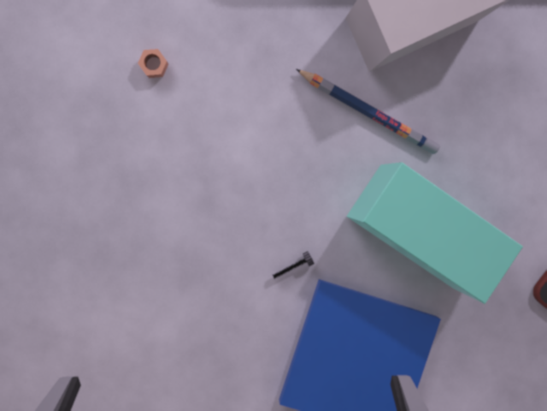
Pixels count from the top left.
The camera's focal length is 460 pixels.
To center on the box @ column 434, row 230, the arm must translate right.
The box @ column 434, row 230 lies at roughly 0.34 metres from the camera.
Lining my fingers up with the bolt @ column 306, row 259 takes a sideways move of 0.04 metres right.
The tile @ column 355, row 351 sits 0.26 metres from the gripper's fingertips.
